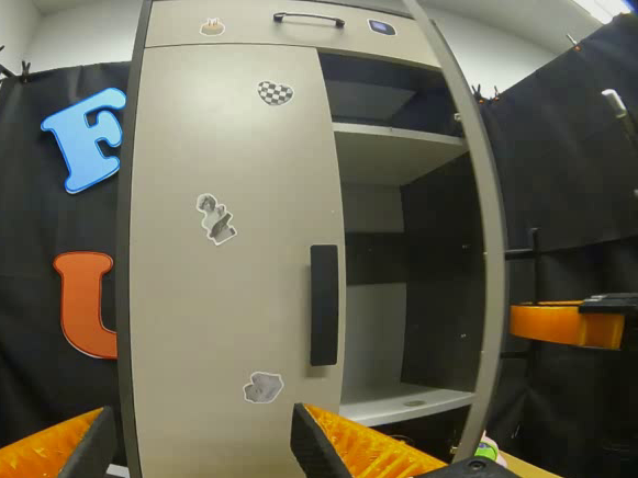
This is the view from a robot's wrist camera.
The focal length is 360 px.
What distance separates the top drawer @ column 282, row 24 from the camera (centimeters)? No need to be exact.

That's 44 cm.

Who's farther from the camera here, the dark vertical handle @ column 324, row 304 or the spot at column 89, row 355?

the spot at column 89, row 355

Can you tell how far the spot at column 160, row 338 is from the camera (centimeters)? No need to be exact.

Close to 33 cm.

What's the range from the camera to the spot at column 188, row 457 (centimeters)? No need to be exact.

Looks like 32 cm.

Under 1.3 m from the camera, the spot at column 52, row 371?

yep

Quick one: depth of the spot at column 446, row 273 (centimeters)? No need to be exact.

Its depth is about 59 cm.

